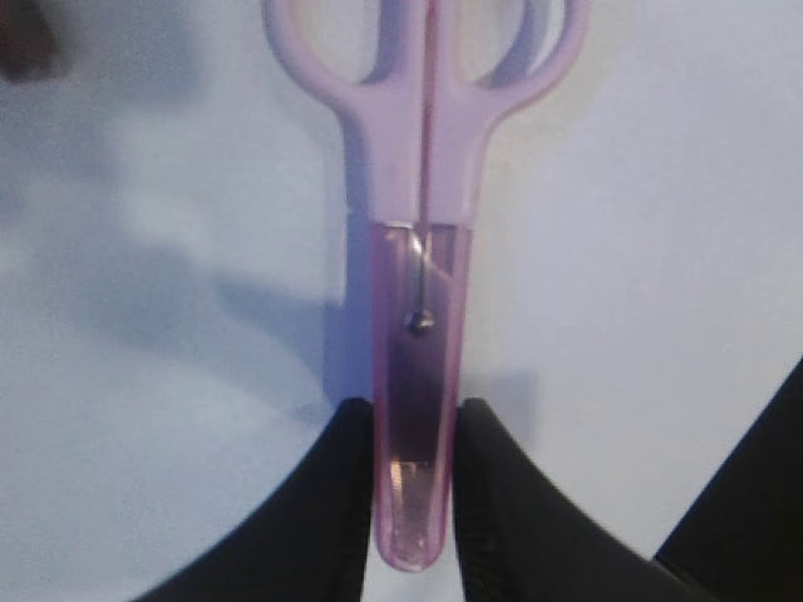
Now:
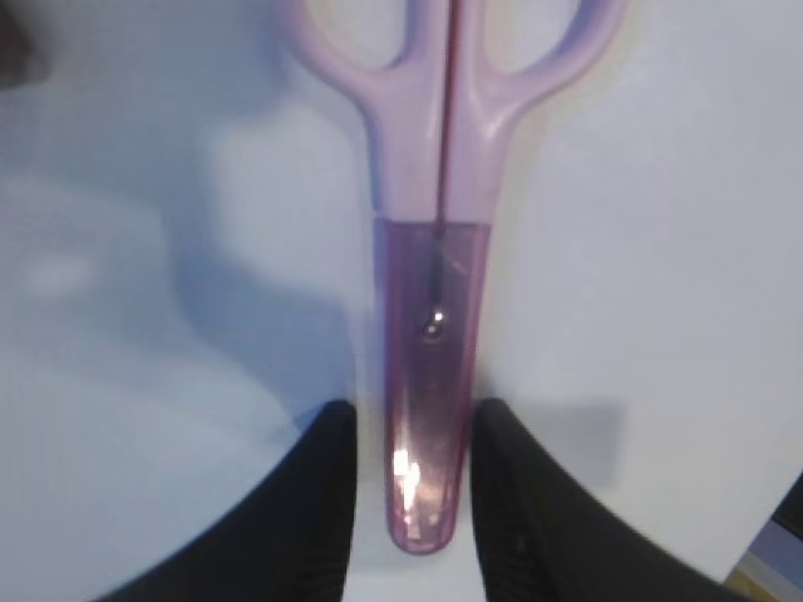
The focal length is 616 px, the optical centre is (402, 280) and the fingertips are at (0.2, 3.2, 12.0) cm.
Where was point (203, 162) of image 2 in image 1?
[196, 167]
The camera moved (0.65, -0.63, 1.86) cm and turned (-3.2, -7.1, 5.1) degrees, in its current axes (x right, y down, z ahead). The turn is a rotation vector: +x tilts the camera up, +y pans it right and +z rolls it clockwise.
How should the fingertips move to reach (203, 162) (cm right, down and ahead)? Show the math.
Same point in image 1: (196, 167)
Lens distortion: small
With the camera's turn undone = (196, 167) rotated by (3.2, 7.1, -5.1) degrees = (266, 151)
Disparity in x = 266 - 203 = 63 px
Pixels from centre = 266 - 402 = -136 px
Depth = (focal length * move right - pixels from centre * move ahead) / disparity = (616 * 0.65 - (-136) * 1.86) / 63 = (400.4 - (-252.96)) / 63 = 653.36 / 63 = 10.4 cm
Right of the camera = (x - centre x) * depth / focal length = (203 - 402) * 10.4 / 616 = -3.4 cm
Down from the camera = (y - centre y) * depth / focal length = (162 - 280) * 10.4 / 616 = -2.0 cm
From the fingertips = (right, down, depth) - fingertips = (-3.4, -2.0, 10.4) - (0.2, 3.2, 12.0) = (-3.6, -5.2, -1.6) cm
If I closed now, would that point be between the fingertips? no
